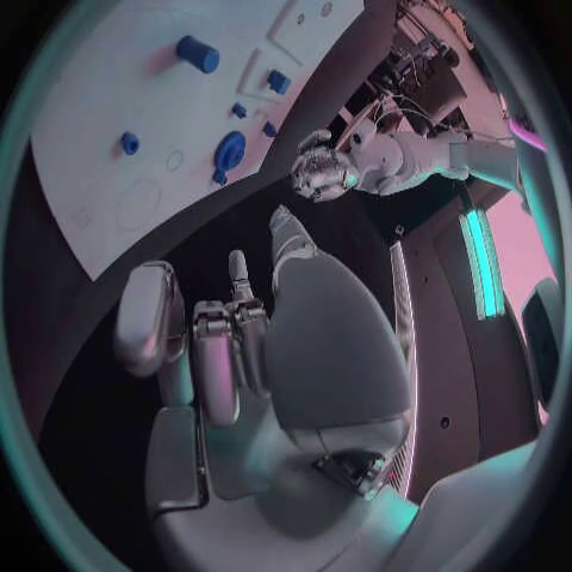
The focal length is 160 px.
Give me the depth of the spot at pixel (x=218, y=117). Answer in millimetres. Answer in a sentence. In camera coordinates, the spot at pixel (x=218, y=117) has a depth of 150mm.
I need to know: is the spot at pixel (x=186, y=148) nearer the camera than the spot at pixel (x=229, y=123) is? Reply YES or NO. YES
Please give distance of the spot at pixel (x=186, y=148) from the spot at pixel (x=229, y=123). Answer in millimetres. Answer in a sentence. Taking depth into account, the spot at pixel (x=186, y=148) and the spot at pixel (x=229, y=123) are 70mm apart.
Pick the nearer of the spot at pixel (x=194, y=198) and the spot at pixel (x=172, y=161). Answer in a sentence. For the spot at pixel (x=194, y=198) versus the spot at pixel (x=172, y=161), closer to the camera is the spot at pixel (x=172, y=161).
